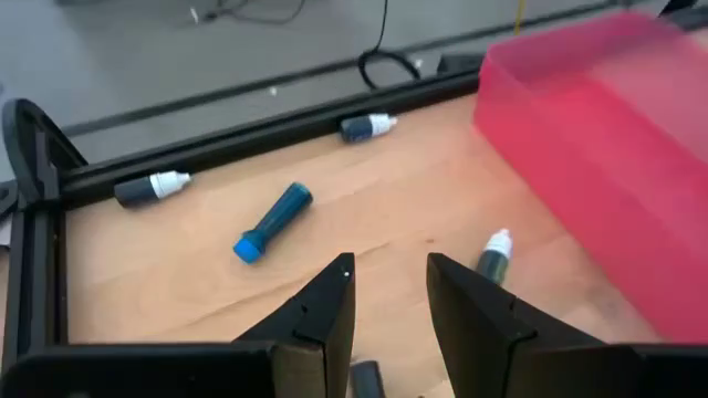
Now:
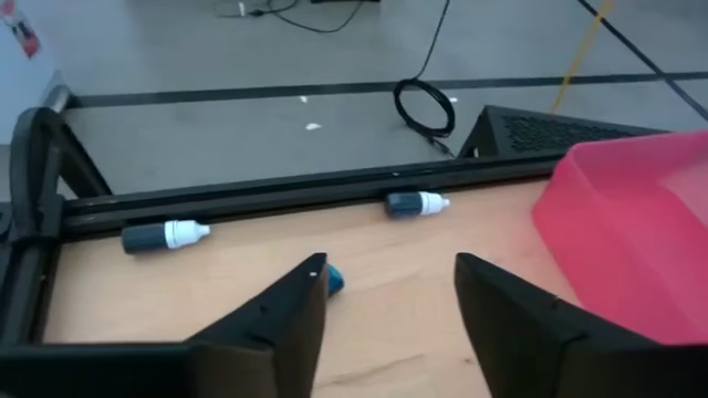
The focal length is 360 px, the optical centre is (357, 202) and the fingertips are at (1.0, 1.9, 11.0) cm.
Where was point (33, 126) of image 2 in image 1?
[17, 114]
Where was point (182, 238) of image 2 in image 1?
[167, 187]
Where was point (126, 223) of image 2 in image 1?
[116, 182]
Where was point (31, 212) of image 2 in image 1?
[33, 182]
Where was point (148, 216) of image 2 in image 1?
[134, 172]
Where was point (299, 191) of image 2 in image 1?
[262, 132]
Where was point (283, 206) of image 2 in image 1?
[251, 147]
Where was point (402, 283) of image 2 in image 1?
[365, 192]
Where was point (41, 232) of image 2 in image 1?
[45, 197]
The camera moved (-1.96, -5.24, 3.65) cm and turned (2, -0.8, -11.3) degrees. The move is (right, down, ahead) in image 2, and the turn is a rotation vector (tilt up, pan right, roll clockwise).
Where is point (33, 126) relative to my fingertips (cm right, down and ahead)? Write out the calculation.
In image 1: (17, 114)
Lens distortion: small
Corrected for the turn = (17, 114) rotated by (-2, 0.8, 11.3) degrees = (52, 65)
Shift in y = 65 - 126 = -61 px
Pixels from centre = 65 - 202 = -137 px
Depth = (focal length * move down - pixels from centre * move ahead) / shift = (360 * (-5.24) - (-137) * 3.65) / (-61) = (-1886.4 - (-500.05)) / (-61) = -1386.35 / (-61) = 22.7 cm
Right of the camera ≈ -20.7 cm
Down from the camera ≈ -4.9 cm
Offset = (right, down, depth) - fingertips = (-20.7, -4.9, 22.7) - (1.0, 1.9, 11.0) = (-21.7, -6.8, 11.7) cm
Between the fingers? no
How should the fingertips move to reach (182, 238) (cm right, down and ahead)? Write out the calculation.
In image 1: (167, 187)
Lens distortion: small
Corrected for the turn = (167, 187) rotated by (-2, 0.8, 11.3) degrees = (179, 163)
Shift in y = 163 - 238 = -75 px
Pixels from centre = 163 - 202 = -39 px
Depth = (focal length * move down - pixels from centre * move ahead) / shift = (360 * (-5.24) - (-39) * 3.65) / (-75) = (-1886.4 - (-142.35)) / (-75) = -1744.05 / (-75) = 23.3 cm
Right of the camera = (x - centre x) * depth / focal length = (182 - 357) * 23.3 / 360 = -11.3 cm
Down from the camera = (y - centre y) * depth / focal length = (238 - 202) * 23.3 / 360 = 2.3 cm
Offset = (right, down, depth) - fingertips = (-11.3, 2.3, 23.3) - (1.0, 1.9, 11.0) = (-12.3, 0.4, 12.3) cm
Between the fingers? no
